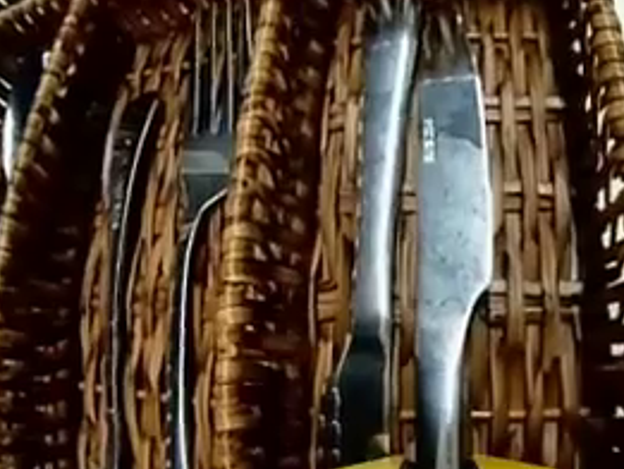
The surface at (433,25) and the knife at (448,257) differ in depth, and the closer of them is the knife at (448,257).
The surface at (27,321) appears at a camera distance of 142 mm.
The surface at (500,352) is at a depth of 122 mm.
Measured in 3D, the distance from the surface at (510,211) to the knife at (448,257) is 24 mm.
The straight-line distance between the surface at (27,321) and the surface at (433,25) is 162 mm.
